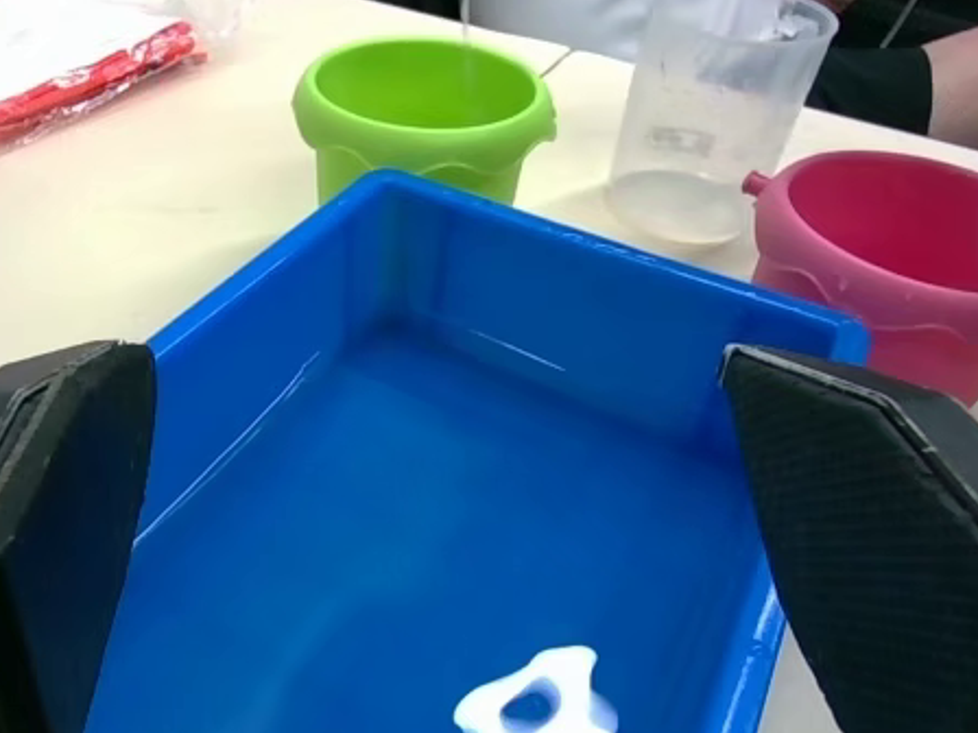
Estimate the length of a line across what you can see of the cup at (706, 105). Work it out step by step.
Physical size ≈ 8.0 cm
Endpoints: (634, 75), (786, 140)
Size in pixels = √((786 - 634)² + (140 - 75)²) = 165 px
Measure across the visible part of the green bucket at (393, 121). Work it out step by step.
Physical size ≈ 10.1 cm
Endpoints: (297, 121), (555, 121)
Size in pixels = 555 - 297 = 258 px
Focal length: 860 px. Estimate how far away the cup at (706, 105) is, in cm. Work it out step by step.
Distance = focal length · physical size / size in pixels = 860 · 8.0 / 165 = 41.7 cm
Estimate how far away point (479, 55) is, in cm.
38.5
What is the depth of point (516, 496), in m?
0.297
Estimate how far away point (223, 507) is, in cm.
28.6
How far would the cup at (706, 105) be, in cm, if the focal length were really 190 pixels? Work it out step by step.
Distance = focal length · physical size / size in pixels = 190 · 8.0 / 165 = 9.2 cm
